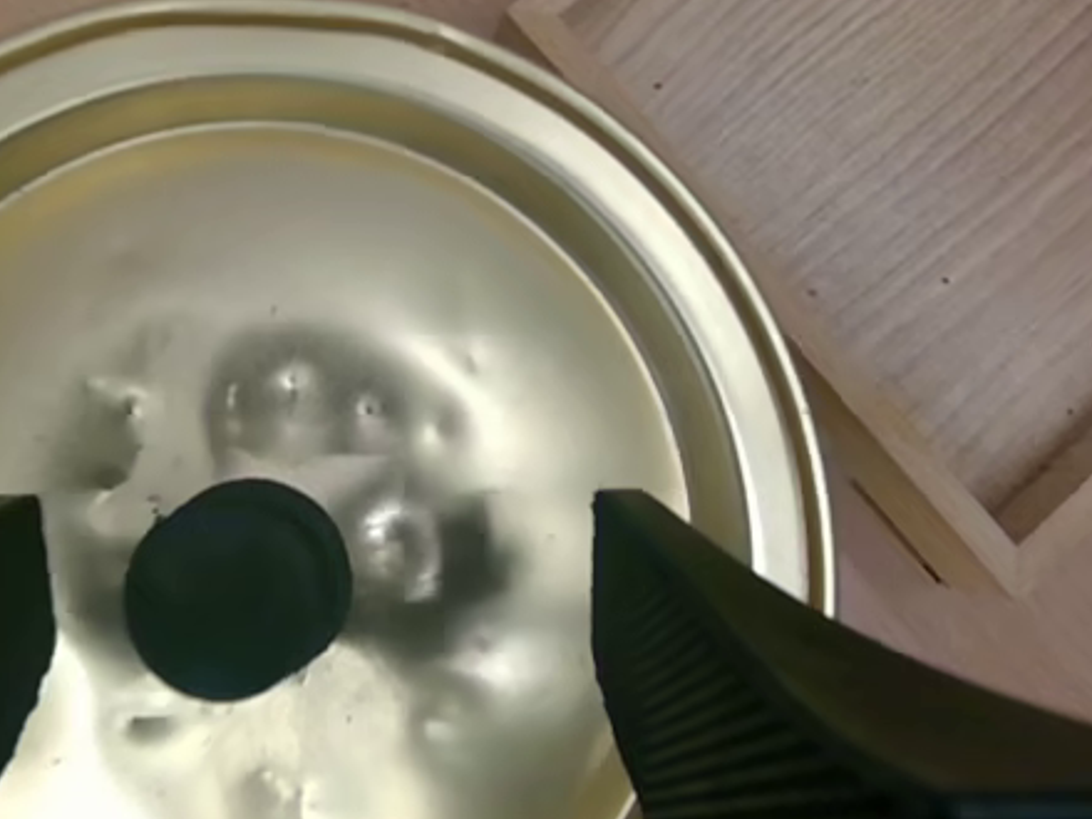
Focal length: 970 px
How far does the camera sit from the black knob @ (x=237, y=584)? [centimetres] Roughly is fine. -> 11 centimetres.
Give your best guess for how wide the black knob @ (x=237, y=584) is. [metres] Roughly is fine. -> 0.03 metres.
